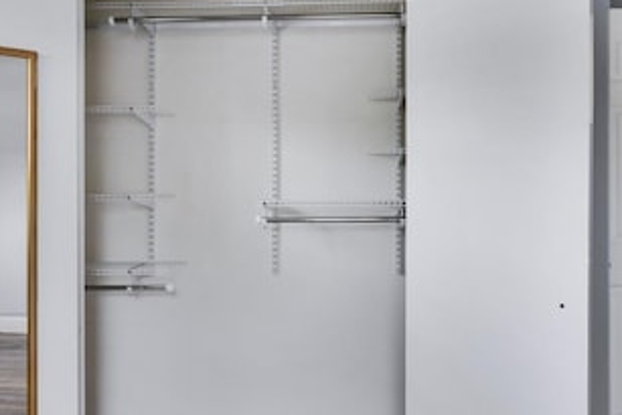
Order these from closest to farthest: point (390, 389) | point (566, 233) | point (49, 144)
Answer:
point (566, 233)
point (49, 144)
point (390, 389)

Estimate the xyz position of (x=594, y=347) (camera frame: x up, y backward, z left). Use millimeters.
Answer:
(-523, -2347, -1068)

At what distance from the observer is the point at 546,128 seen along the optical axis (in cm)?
197

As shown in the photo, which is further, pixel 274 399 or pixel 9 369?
pixel 274 399

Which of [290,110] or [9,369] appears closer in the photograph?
[9,369]

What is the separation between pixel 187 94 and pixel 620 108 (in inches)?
83.7

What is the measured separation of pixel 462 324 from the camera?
218 centimetres

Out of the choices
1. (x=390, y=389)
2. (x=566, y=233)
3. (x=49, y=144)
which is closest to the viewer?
(x=566, y=233)

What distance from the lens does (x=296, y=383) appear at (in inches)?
125

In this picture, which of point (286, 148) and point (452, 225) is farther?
point (286, 148)

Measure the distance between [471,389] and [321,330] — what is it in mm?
1126

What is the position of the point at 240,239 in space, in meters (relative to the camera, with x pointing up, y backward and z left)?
(-0.16, -3.20, 0.36)

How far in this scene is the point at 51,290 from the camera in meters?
2.34

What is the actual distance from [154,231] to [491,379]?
6.05 ft

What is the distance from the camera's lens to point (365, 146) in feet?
10.3

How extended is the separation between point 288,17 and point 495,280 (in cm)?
174

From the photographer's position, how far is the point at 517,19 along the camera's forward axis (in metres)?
2.00

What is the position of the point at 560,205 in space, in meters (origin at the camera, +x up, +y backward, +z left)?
(0.01, -1.96, -0.79)

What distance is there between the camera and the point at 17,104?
224cm

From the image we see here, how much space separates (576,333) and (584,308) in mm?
82

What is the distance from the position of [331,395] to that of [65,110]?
185 cm

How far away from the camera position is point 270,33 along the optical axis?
313 centimetres

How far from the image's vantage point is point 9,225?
7.42 ft
